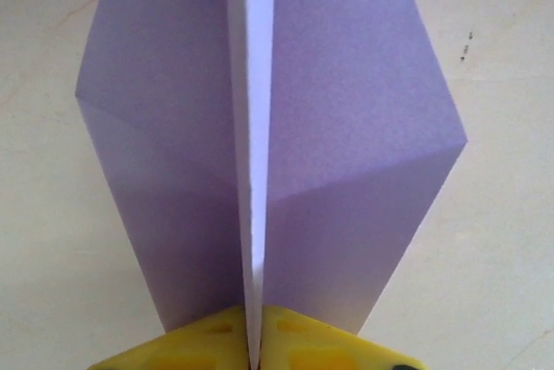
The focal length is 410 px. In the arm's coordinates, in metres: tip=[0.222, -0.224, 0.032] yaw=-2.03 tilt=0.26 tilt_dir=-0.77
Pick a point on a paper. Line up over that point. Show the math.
Paper: pixel (274, 124)
Going straight down, the gripper lands at: (249, 288)
Error right in the image: about 0.002 m
Error up in the image: about 0.047 m
Image right, in the arm's axes = (cos(yaw), sin(yaw)) = (cos(-2.03), sin(-2.03)) = (-0.443, -0.896)
Image up, in the arm's axes = (-sin(yaw), cos(yaw)) = (0.896, -0.443)
Move = error right * image right + error up * image up = 0.002 * (-0.443, -0.896) + 0.047 * (0.896, -0.443) = (0.041, -0.023) m
Goal = tip + move = (0.222, -0.224) + (0.041, -0.023) = (0.263, -0.247) m
Distance to move = sqrt(0.041^2 + (-0.023)^2) = 0.047 m
Lined up before moving (within 0.02 m)? 0.047 >= 0.02, so no
